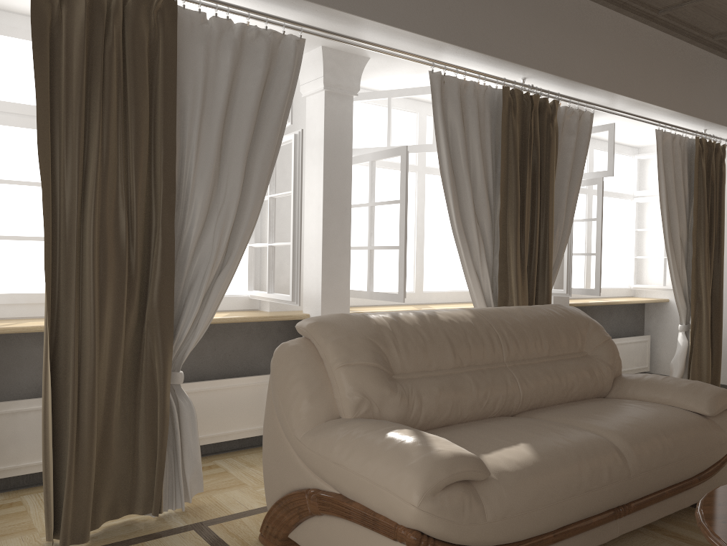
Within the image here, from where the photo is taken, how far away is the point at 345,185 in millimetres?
3708

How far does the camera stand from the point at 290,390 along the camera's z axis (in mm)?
2412

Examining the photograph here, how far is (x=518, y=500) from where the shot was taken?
6.59 feet

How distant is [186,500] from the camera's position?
2.86 m

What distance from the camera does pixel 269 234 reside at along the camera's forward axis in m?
3.57

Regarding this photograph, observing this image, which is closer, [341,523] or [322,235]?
[341,523]

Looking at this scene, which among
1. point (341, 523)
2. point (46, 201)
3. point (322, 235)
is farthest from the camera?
point (322, 235)

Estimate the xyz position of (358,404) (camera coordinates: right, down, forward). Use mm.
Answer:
(-17, 481, 2332)

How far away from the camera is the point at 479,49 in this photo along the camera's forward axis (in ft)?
11.7

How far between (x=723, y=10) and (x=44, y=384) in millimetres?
4781

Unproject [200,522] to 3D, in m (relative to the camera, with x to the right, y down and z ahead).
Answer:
(-0.69, 1.06, 2.69)

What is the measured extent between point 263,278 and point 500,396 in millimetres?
1753

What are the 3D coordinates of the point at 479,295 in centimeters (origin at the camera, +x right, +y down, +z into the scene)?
(71, 14, 389)

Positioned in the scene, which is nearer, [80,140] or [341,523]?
[341,523]

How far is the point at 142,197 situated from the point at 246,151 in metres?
0.54

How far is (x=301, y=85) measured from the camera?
12.3ft

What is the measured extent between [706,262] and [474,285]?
8.48 feet

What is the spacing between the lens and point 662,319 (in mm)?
6192

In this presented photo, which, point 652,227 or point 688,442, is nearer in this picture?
point 688,442

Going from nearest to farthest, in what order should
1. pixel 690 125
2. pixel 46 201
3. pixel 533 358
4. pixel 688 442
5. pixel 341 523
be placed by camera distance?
pixel 341 523 → pixel 46 201 → pixel 688 442 → pixel 533 358 → pixel 690 125

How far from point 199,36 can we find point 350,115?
1.13 metres

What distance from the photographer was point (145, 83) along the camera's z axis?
2.59m

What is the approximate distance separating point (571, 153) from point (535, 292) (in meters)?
1.02
